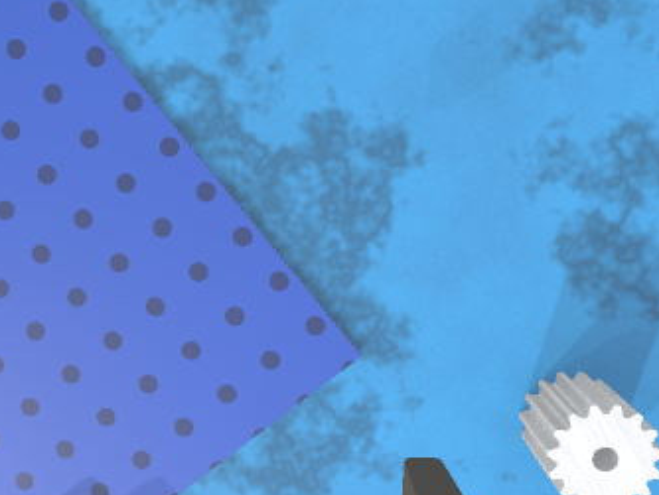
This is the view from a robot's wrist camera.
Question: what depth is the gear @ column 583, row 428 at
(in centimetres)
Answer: 18.7 cm

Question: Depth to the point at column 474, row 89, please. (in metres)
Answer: 0.198 m

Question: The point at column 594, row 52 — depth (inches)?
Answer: 7.8 in

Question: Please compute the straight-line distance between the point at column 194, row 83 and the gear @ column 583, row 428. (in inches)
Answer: 4.8 in

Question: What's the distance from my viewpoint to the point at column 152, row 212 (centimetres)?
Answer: 19.8 cm

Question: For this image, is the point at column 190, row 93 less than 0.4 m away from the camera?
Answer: Yep

